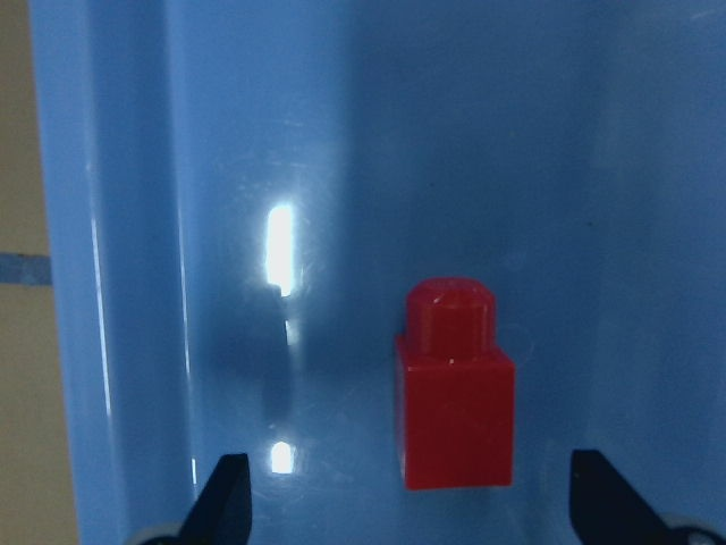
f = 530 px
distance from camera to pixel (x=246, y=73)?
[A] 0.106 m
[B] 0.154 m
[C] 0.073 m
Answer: B
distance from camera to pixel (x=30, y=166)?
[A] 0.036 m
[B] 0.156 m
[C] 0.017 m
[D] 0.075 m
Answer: B
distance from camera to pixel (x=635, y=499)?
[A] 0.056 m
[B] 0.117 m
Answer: B
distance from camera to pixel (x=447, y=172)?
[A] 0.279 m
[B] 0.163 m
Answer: B
